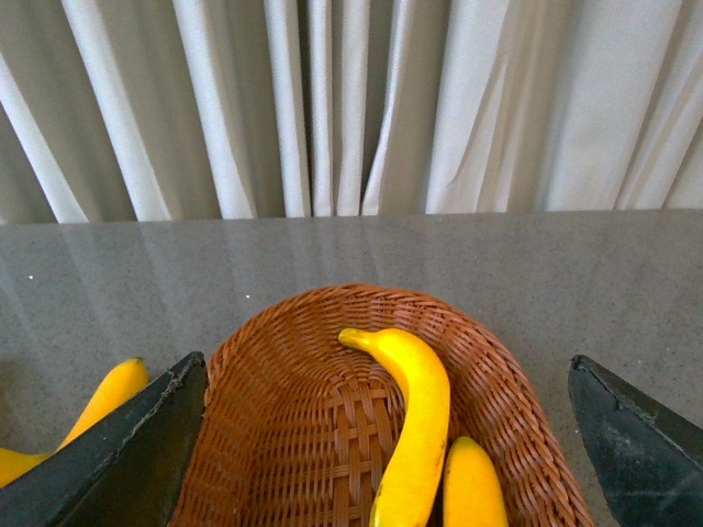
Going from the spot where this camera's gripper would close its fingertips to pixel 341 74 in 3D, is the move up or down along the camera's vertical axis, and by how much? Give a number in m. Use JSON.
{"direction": "up", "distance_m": 0.266}

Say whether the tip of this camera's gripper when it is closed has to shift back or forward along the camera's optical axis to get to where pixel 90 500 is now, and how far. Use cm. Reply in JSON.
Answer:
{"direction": "back", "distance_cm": 3.9}

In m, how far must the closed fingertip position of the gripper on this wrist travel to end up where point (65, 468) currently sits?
0.06

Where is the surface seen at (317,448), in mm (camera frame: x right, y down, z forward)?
(-25, 134, 324)

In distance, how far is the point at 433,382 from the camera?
1.038 feet

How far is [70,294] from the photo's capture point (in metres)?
0.52

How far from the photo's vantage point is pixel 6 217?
2.234 ft

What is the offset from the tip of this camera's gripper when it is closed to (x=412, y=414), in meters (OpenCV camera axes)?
(0.034, 0.078, 0.200)

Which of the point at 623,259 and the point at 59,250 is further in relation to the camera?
the point at 59,250

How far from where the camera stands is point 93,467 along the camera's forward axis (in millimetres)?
64

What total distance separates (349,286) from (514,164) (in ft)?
1.18

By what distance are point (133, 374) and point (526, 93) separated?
21.74 inches

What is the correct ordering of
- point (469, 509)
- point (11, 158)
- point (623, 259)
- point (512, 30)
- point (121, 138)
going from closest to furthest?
1. point (469, 509)
2. point (512, 30)
3. point (623, 259)
4. point (121, 138)
5. point (11, 158)

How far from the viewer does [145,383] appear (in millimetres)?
368

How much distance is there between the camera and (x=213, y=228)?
651 mm

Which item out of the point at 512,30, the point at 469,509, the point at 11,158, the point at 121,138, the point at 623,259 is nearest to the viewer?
the point at 469,509

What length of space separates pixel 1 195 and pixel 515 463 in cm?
78.8

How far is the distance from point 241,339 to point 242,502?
4.62 inches

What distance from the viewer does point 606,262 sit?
55.2 centimetres

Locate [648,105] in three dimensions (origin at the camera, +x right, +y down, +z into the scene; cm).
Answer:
(38.7, -21.3, 56.5)

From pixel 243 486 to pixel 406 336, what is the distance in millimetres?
166

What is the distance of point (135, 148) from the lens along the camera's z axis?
1.982 ft

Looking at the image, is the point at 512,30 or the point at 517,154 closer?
the point at 512,30

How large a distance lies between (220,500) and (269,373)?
10.9 centimetres

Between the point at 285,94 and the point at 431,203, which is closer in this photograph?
the point at 285,94

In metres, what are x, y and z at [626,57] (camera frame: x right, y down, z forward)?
(0.332, -0.255, 0.523)

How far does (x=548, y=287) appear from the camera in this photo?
512 mm
